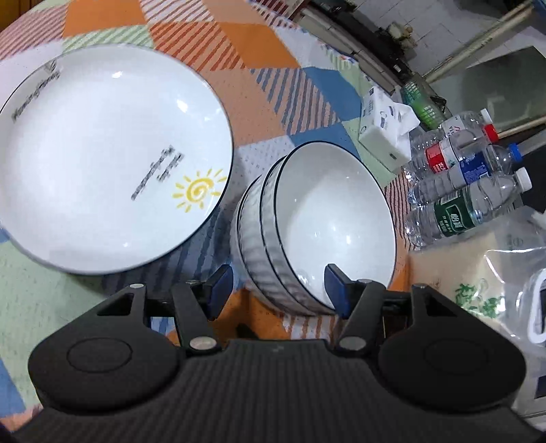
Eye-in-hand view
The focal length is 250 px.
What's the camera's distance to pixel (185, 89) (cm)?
19.9 cm.
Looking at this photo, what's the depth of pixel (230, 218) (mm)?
229 mm.
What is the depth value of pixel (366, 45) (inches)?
42.3 in.
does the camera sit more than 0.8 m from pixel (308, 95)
No.
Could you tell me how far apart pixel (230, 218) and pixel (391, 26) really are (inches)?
60.3 in.
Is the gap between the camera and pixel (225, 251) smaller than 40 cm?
Yes.
